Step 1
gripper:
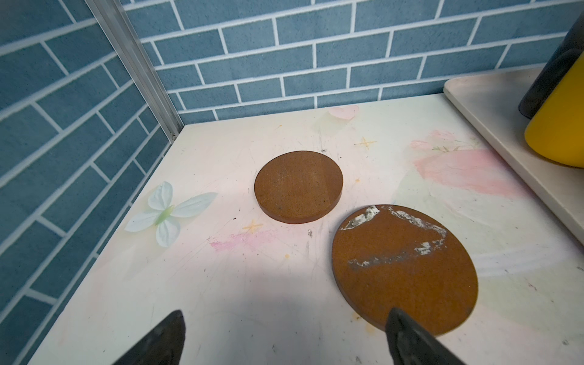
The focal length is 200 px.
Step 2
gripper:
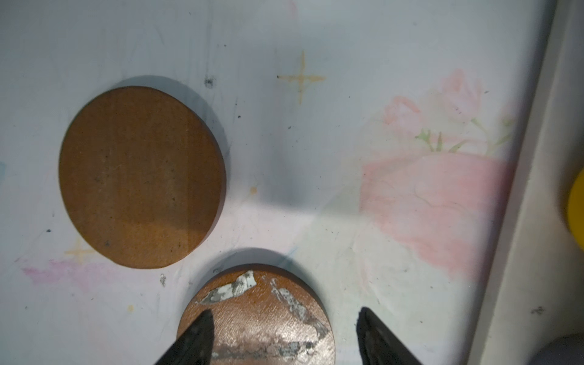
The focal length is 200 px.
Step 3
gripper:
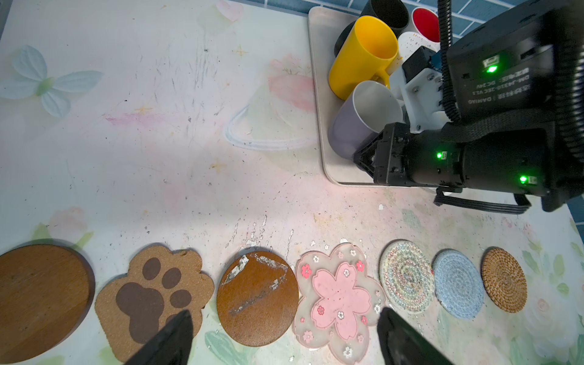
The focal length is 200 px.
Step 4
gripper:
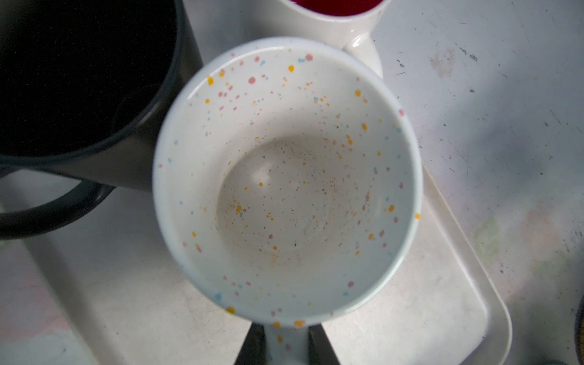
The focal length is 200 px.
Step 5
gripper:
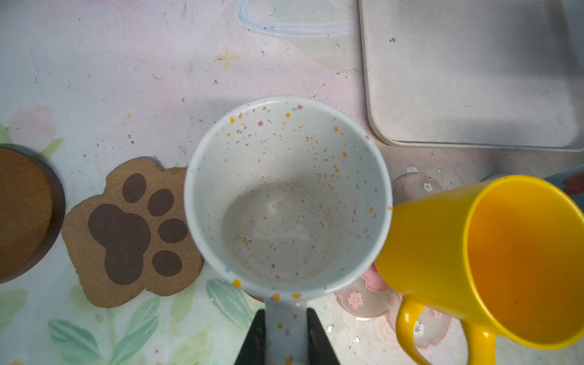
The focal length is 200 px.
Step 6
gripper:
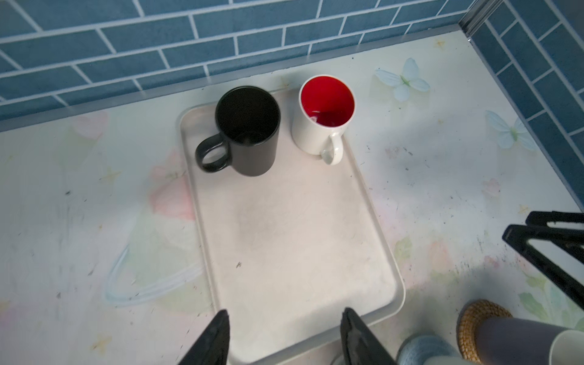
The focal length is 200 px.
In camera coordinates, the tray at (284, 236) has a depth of three hundred eighteen millimetres.
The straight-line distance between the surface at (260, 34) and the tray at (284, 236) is three hundred thirty-six millimetres.
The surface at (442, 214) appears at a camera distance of three hundred fifty-seven millimetres.
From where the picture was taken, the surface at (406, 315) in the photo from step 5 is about one hundred fifty-nine millimetres away.
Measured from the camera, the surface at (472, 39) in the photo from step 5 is two hundred fifty millimetres away.
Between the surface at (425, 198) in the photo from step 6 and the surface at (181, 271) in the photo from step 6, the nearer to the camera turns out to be the surface at (181, 271) in the photo from step 6.
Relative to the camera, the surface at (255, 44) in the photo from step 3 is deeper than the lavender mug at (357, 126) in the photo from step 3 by ninety-eight millimetres.
